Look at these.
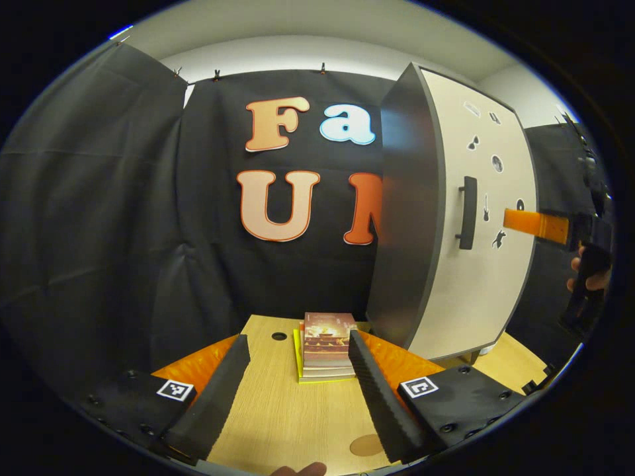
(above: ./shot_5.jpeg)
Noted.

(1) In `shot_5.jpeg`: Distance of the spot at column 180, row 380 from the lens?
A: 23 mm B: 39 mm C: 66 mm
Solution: C
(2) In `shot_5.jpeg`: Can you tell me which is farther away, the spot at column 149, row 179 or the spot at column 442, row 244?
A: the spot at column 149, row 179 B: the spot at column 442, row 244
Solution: A
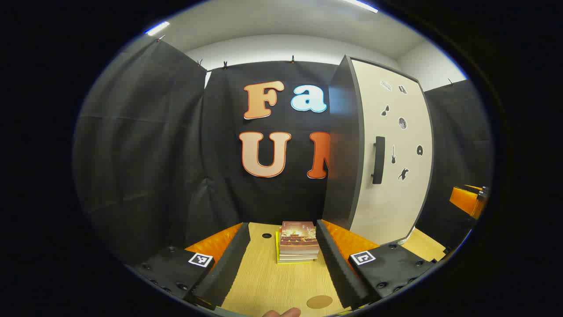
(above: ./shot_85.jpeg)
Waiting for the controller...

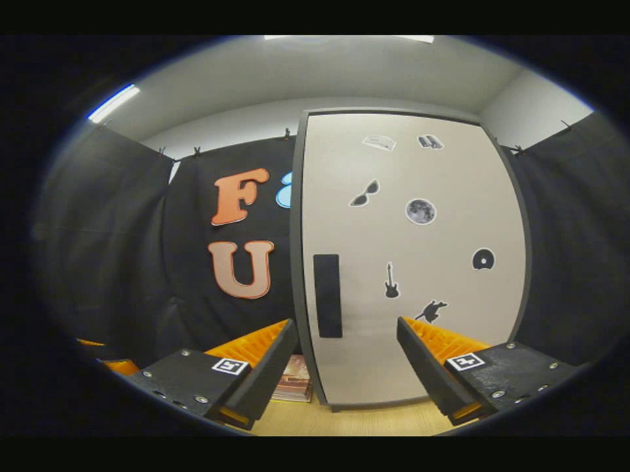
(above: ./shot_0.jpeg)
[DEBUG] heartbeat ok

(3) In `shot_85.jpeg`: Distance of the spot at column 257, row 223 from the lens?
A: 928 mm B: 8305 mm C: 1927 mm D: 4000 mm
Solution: A
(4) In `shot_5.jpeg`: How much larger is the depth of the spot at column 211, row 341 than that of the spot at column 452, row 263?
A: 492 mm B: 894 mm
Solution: A
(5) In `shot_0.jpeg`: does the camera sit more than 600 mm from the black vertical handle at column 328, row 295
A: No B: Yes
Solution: A
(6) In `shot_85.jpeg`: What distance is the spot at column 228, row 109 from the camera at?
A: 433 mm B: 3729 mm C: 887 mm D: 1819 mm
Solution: C
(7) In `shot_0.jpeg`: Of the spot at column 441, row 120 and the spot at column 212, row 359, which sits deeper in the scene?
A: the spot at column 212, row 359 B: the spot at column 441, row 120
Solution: B
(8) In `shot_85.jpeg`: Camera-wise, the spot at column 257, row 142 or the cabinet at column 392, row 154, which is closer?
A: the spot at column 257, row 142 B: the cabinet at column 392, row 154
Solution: B
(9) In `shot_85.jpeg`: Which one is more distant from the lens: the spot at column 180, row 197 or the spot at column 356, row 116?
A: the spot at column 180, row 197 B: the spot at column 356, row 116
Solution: A
